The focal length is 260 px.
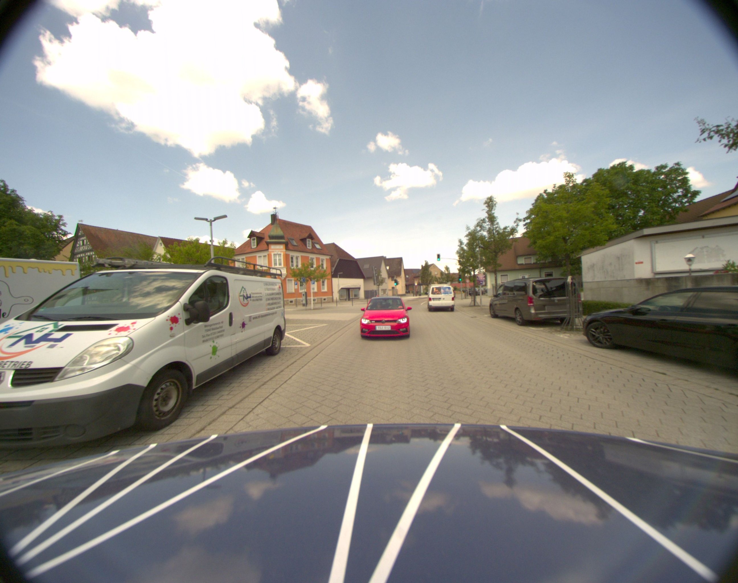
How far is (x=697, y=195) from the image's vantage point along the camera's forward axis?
27472mm

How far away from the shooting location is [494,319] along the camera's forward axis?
44.0 ft

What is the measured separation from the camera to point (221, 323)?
4102mm

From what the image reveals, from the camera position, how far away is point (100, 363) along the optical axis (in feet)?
8.58

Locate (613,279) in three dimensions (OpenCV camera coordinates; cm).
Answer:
(1088, -68, 1159)

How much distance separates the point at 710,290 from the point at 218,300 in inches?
530

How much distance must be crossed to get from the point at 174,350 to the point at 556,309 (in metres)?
11.0

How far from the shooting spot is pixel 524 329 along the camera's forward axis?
10.2m

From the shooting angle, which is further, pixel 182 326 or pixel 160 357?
pixel 182 326

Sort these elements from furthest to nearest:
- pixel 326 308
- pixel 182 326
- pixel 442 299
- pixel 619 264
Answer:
pixel 326 308
pixel 442 299
pixel 619 264
pixel 182 326

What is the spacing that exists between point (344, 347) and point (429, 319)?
27.6 feet

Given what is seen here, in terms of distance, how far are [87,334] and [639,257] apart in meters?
15.8

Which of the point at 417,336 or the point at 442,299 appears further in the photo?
the point at 442,299

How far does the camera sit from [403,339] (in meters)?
9.25

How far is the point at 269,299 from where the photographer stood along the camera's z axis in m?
6.11

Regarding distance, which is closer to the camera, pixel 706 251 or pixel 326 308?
pixel 706 251

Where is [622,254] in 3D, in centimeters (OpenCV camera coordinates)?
(1075, -170, 1104)

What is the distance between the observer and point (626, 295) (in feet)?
35.9

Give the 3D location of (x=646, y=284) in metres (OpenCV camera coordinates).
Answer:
(10.65, -0.36, 10.00)

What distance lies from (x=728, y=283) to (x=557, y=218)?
16.4ft

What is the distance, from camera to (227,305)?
4.44m

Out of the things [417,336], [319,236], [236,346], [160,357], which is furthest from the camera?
[319,236]

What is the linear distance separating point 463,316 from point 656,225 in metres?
26.3
